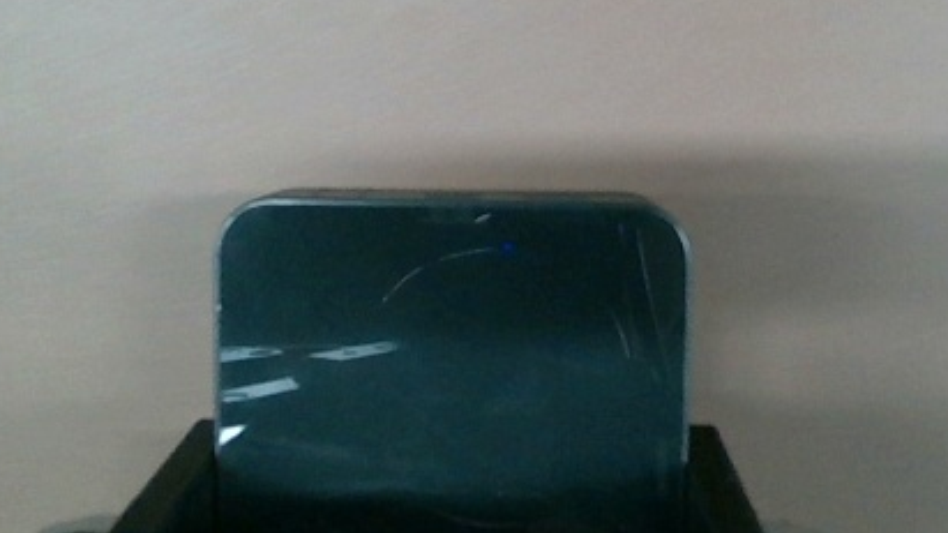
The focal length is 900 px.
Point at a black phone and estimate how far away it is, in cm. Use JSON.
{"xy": [453, 368], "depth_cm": 13.6}
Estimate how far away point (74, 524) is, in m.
0.177
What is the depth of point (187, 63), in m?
0.176
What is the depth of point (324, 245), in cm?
13.7
